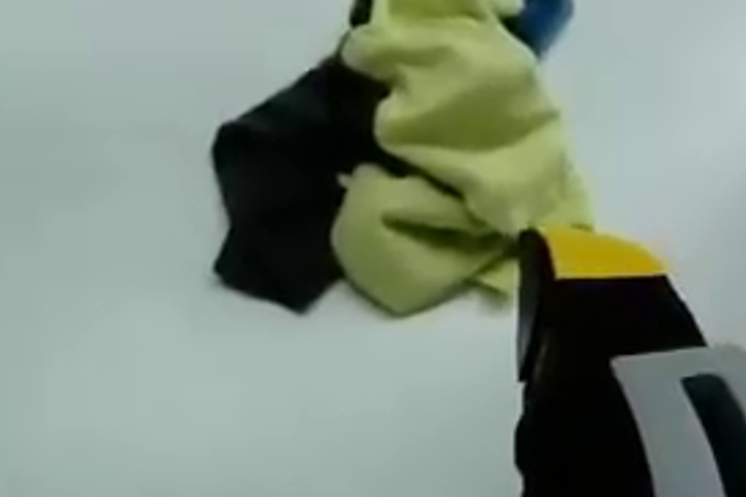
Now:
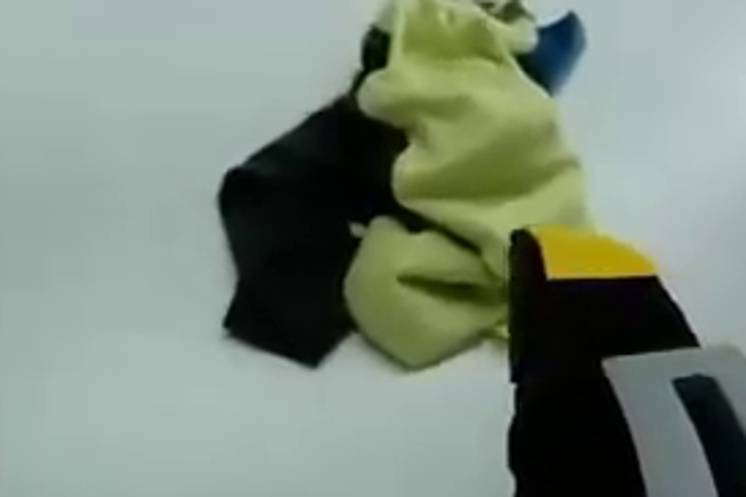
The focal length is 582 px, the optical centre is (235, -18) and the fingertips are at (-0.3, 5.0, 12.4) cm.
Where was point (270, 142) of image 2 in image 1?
[264, 101]
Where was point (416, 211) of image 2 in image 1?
[399, 157]
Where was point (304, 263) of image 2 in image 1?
[294, 216]
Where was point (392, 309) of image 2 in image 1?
[378, 255]
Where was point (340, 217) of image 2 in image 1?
[328, 169]
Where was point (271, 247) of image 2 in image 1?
[265, 203]
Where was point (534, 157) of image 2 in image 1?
[514, 107]
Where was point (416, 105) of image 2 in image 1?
[397, 55]
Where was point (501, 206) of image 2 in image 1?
[484, 154]
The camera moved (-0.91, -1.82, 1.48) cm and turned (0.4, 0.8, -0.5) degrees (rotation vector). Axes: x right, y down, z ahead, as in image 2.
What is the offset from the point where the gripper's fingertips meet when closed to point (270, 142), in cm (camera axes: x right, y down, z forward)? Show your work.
Same point in image 1: (264, 101)
Lens distortion: too large to triangulate
Estimated depth ~ 31.7 cm
Right of the camera ~ 1.9 cm
Down from the camera ~ 9.0 cm
Offset = (right, down, depth) - fingertips = (1.9, 9.0, 31.7) - (-0.3, 5.0, 12.4) = (2.2, 4.0, 19.3) cm
Would the fingertips close on that exact spot? no
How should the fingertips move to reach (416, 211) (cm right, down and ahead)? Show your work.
Same point in image 1: (399, 157)
Lens distortion: too large to triangulate
Estimated depth ~ 22.8 cm
Right of the camera ~ 7.8 cm
Down from the camera ~ 9.9 cm
Offset = (right, down, depth) - fingertips = (7.8, 9.9, 22.8) - (-0.3, 5.0, 12.4) = (8.1, 4.9, 10.4) cm
Would the fingertips close on that exact spot? no
